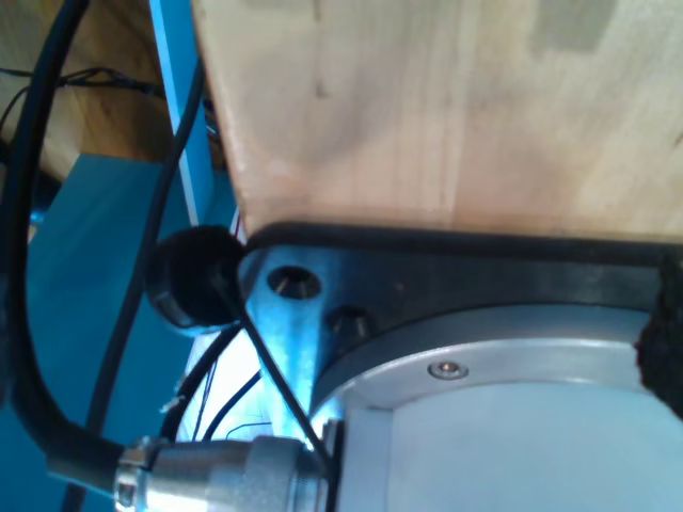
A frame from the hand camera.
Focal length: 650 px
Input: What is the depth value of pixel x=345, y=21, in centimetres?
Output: about 9.6 cm
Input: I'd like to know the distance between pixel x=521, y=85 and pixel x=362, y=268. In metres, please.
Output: about 0.047 m
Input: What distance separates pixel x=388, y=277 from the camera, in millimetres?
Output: about 131 mm
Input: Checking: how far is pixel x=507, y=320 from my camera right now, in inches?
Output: about 5.1 in
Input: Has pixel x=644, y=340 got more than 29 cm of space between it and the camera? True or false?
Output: false
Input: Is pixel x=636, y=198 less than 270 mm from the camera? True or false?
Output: true
